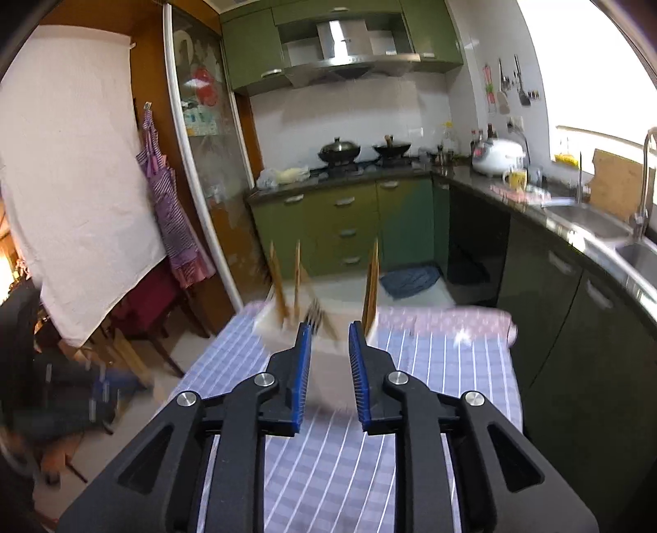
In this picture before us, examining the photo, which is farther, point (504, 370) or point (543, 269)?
point (543, 269)

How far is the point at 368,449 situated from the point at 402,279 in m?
1.66

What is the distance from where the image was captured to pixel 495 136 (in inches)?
49.97

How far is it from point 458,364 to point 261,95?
2.27 meters

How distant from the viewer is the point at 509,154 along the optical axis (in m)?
1.01

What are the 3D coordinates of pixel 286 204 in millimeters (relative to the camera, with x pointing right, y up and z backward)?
(-274, 452, -1671)

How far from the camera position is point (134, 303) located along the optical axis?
1.04 meters

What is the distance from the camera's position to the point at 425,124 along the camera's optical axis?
1.78m

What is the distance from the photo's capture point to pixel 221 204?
4.398 feet

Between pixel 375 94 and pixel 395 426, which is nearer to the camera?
pixel 395 426

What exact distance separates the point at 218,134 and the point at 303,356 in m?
1.66

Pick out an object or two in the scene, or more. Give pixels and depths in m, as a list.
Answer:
- holder (329, 349): 0.248 m

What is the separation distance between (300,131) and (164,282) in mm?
1561

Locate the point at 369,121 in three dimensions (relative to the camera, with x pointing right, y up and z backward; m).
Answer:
(0.360, 1.241, -1.814)

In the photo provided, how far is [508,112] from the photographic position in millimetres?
1068

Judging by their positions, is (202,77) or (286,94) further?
(286,94)

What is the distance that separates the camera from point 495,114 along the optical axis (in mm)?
1210

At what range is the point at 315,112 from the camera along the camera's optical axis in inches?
70.67
